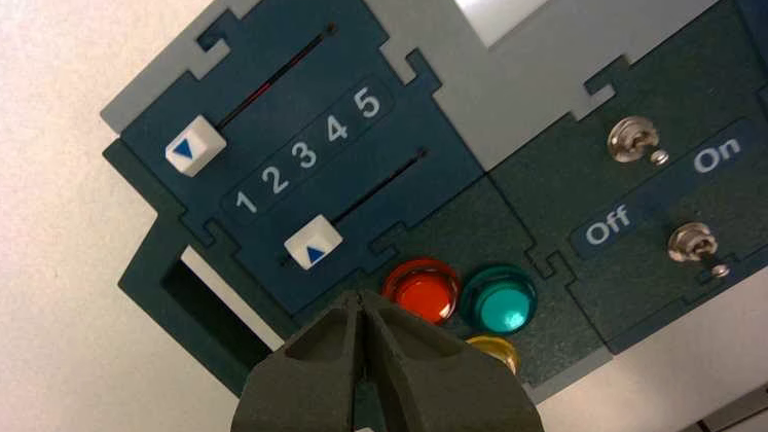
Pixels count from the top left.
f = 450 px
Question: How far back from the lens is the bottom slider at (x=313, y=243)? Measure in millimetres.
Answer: That's 165 millimetres.

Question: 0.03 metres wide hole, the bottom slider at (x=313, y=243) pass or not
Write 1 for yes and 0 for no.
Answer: 1

